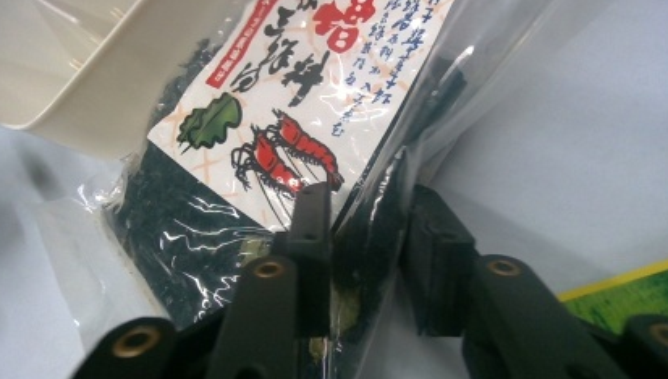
Of the point at (x=283, y=208) and the point at (x=211, y=157), nearest the camera position is the point at (x=283, y=208).
The camera's distance to the point at (x=54, y=238) comes out to 0.212 meters.
The point at (x=403, y=101) is at a depth of 0.095 meters.
